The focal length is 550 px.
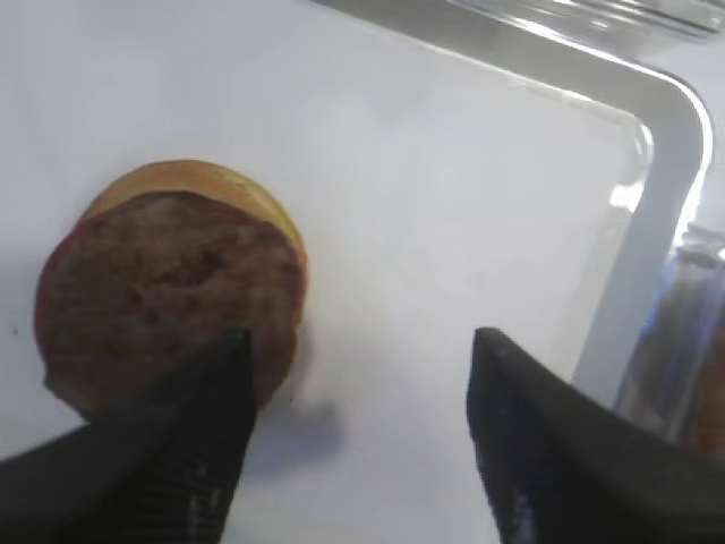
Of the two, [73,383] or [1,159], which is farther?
[1,159]

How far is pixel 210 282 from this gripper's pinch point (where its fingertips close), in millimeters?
86

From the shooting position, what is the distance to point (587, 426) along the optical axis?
0.078 metres

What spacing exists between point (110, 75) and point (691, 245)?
24.2 centimetres

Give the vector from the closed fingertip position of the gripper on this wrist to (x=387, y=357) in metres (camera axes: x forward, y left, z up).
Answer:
(0.113, -0.010, -0.018)

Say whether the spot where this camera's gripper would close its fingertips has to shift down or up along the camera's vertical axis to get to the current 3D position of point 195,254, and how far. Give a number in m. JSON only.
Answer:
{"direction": "up", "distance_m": 0.025}

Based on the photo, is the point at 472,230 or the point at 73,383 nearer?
the point at 73,383

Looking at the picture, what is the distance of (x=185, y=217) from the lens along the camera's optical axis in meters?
0.188

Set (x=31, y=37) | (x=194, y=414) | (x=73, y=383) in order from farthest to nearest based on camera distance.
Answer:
(x=31, y=37) > (x=73, y=383) > (x=194, y=414)

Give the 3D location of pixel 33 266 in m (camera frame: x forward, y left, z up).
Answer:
(0.226, 0.135, -0.005)

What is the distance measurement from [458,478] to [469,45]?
18.1 centimetres

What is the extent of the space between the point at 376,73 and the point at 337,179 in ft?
0.153

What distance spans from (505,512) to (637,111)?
0.625ft

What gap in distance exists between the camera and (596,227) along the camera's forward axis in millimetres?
236

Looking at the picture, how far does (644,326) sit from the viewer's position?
0.218 m

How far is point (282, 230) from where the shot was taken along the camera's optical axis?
197 millimetres

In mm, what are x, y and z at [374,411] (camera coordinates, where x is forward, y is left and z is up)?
(236, -4, -67)

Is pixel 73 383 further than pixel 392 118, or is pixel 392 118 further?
pixel 392 118

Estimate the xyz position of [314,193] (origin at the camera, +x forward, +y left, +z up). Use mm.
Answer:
(230, 21, 26)

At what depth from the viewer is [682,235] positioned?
222 mm

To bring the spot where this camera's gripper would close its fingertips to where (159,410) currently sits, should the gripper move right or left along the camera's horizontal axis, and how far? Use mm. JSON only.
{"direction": "left", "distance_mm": 30}

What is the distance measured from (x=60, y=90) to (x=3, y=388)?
4.85 inches

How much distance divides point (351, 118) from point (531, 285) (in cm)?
10.4

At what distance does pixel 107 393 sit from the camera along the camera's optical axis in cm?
18.9

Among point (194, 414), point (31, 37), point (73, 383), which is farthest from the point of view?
point (31, 37)

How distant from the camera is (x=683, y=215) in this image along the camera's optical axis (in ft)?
0.732

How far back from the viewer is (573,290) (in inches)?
9.33
